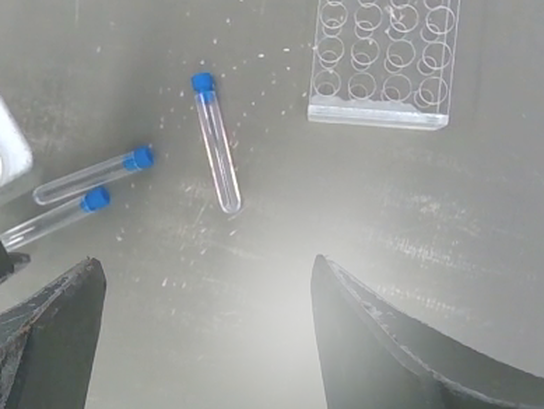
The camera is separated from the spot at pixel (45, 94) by 0.353 metres.
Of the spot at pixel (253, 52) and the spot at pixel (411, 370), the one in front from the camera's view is the spot at pixel (411, 370).
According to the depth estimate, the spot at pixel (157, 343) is 0.355 metres from the camera.
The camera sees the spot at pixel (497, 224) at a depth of 0.336 metres.
